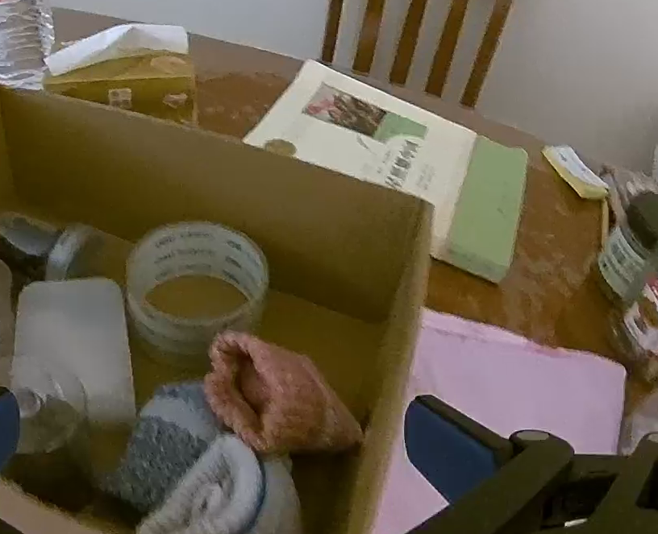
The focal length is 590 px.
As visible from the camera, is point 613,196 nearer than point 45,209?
No

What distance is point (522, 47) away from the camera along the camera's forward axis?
119.6 centimetres

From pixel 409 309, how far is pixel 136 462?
147 mm

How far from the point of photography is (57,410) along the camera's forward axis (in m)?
0.22

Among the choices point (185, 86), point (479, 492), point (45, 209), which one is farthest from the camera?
point (185, 86)

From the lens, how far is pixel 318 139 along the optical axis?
505 mm

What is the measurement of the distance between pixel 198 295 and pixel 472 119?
0.38 m

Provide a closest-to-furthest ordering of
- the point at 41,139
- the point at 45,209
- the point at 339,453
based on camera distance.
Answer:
the point at 339,453
the point at 41,139
the point at 45,209

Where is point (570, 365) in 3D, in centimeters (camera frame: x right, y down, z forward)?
(17.7, 7.0, 40.7)

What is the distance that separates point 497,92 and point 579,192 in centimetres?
78.9

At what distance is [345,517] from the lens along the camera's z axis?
22.8 centimetres

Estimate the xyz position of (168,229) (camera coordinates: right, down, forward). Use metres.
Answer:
(-0.096, -0.023, 0.354)

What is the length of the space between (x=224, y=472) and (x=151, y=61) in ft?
1.22

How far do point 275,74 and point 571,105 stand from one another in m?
0.89

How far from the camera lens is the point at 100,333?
0.30 metres

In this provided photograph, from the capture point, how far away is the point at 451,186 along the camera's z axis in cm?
49.3

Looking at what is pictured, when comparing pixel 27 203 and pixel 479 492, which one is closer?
pixel 479 492

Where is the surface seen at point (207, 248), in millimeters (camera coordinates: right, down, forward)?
(-76, -12, 374)

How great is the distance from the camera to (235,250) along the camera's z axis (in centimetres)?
36.8

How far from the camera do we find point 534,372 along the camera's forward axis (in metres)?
0.40

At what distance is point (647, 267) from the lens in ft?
1.32

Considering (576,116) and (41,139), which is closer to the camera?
(41,139)

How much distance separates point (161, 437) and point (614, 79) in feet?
4.09
